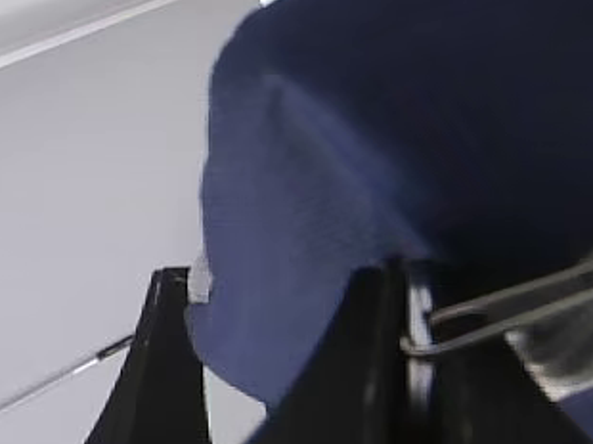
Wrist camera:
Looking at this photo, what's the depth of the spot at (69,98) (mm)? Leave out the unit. 1227
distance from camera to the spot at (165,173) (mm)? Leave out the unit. 1223
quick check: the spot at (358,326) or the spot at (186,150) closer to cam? spot at (358,326)
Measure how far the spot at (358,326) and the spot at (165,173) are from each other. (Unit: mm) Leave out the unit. 1138
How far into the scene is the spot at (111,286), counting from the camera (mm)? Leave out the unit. 1192
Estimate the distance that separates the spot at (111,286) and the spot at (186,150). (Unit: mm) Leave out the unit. 191
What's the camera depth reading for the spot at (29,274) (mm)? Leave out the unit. 1183
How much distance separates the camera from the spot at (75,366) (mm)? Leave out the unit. 1168
